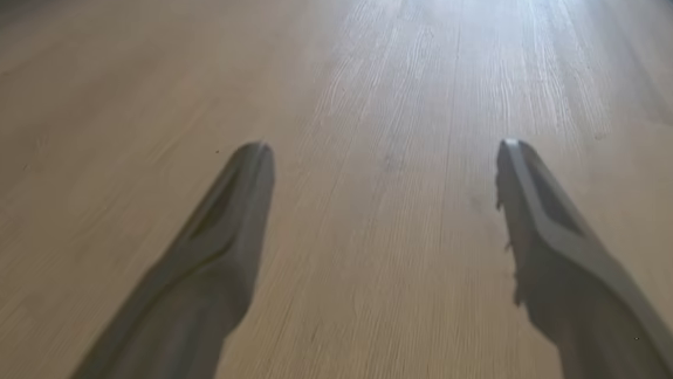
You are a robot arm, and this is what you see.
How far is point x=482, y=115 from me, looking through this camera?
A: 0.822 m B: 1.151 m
B: 1.151 m
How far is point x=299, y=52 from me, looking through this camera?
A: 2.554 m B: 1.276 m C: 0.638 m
B: 1.276 m
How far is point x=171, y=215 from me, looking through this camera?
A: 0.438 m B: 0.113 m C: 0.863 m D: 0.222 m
C: 0.863 m
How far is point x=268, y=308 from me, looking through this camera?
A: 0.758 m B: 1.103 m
A: 0.758 m
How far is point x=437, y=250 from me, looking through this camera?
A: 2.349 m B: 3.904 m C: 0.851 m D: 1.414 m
C: 0.851 m
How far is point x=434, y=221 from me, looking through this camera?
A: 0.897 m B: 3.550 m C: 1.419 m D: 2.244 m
A: 0.897 m
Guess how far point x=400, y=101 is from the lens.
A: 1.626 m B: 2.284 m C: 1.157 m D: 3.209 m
C: 1.157 m
